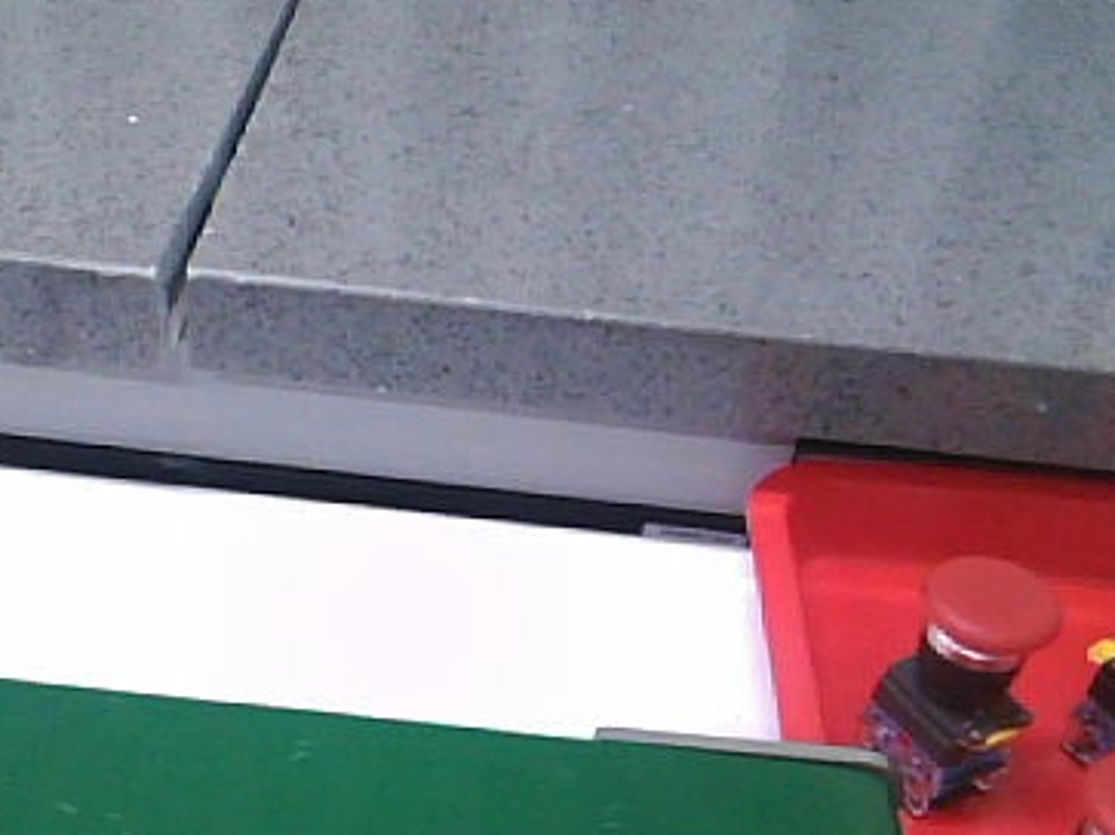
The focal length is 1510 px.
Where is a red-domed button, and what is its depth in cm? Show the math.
Location: (996, 606)
Edges: (926, 606), (1058, 606)
Size in the image = 1058 - 926 = 132 px
Actual size ≈ 3.6 cm
Depth = focal length × actual size / size in the image = 1510 × 3.6 / 132 = 41.2 cm
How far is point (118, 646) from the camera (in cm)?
50.8
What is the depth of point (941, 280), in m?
0.525
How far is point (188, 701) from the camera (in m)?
0.393
